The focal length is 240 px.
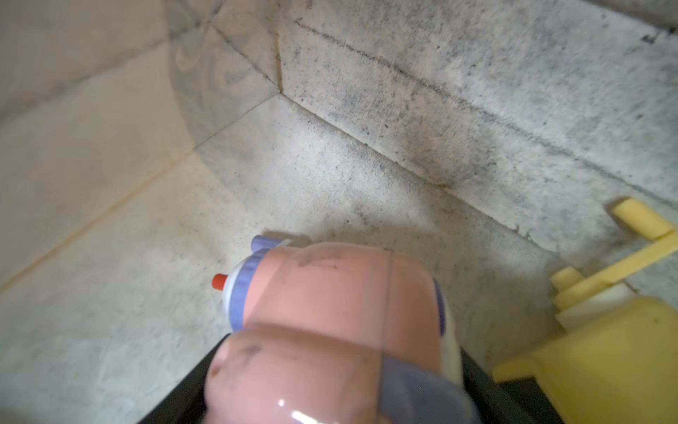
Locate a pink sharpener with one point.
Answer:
[330,312]

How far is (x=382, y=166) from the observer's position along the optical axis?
0.562 ft

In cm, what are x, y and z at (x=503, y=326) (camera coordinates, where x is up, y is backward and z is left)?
(-6.3, -13.8, -9.7)

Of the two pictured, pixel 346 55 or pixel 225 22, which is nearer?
pixel 225 22

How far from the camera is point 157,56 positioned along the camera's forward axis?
0.10 metres

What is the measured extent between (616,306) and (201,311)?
0.19 m

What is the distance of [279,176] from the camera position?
0.528 feet

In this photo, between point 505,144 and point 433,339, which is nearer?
point 433,339

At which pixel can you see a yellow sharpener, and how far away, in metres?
(605, 349), 0.091 metres

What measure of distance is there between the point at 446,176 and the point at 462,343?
0.10m

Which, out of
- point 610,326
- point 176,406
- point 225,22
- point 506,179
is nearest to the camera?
point 176,406

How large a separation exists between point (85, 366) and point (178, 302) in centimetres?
3.5

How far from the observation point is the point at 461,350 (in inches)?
3.11

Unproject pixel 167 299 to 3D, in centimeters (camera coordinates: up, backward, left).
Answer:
(-4.0, -11.4, 8.2)

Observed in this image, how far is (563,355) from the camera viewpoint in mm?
97

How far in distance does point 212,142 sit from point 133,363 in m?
0.11

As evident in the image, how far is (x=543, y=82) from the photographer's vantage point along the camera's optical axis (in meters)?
0.11

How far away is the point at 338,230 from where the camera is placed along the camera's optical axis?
0.506 feet

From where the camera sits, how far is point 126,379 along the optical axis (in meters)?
0.10
